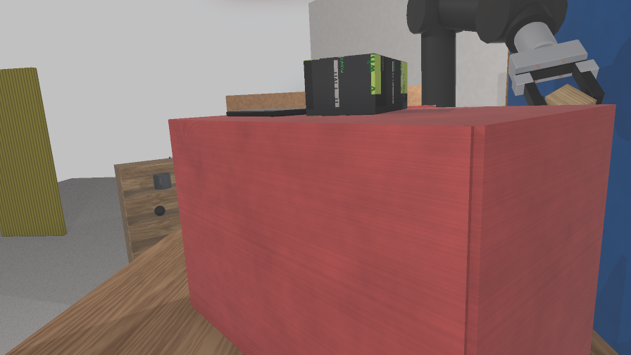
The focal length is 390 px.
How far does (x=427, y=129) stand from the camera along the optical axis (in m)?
0.253

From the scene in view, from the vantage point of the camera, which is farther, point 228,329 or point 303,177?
point 228,329

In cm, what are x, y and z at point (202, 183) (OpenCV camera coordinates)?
(-16.1, 0.9, 55.0)

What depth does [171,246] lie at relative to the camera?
3.172ft

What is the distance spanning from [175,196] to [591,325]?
2144 millimetres

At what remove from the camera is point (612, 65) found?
754mm

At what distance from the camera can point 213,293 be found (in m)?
0.586

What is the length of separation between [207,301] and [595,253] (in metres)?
0.526

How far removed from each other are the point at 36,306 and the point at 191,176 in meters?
2.165

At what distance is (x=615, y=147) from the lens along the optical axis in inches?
29.54

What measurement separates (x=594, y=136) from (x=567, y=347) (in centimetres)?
21.4

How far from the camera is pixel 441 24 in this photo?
81.8cm

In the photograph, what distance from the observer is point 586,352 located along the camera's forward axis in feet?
1.476

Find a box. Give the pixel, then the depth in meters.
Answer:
(355, 85), 0.444 meters

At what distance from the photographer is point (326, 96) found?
0.462 metres

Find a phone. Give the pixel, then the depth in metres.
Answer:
[267,113], 0.531 metres

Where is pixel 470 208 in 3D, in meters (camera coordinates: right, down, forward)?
(0.097, 0.019, 0.241)

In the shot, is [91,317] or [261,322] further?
[91,317]

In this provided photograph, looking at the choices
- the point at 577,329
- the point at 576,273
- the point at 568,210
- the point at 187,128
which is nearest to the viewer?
the point at 568,210
